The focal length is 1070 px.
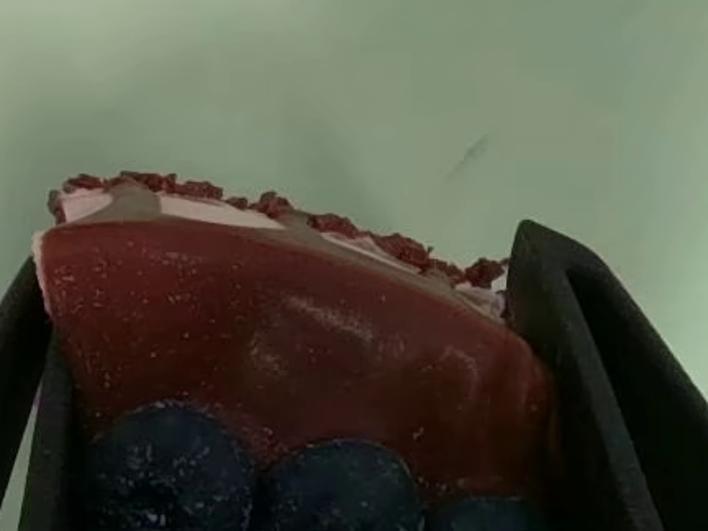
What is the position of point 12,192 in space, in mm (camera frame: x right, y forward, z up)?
(-54, 164, 12)

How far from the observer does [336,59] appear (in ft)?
0.58

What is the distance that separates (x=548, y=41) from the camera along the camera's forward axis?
18.4cm

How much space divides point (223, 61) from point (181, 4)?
0.01m

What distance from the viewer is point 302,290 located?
0.374 ft

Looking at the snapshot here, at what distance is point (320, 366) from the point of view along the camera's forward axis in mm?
115

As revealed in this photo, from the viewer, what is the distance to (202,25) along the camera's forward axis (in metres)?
0.17

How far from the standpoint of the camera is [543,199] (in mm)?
183

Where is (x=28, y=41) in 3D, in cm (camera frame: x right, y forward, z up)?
(-5.2, 16.5, 3.5)

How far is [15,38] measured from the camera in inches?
6.46

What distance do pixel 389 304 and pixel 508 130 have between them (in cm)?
7.5

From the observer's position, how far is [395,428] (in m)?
0.12

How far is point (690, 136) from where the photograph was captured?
0.622 feet

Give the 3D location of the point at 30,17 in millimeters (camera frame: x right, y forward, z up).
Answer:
(-51, 165, 39)

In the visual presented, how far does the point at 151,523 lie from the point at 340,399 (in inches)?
0.95
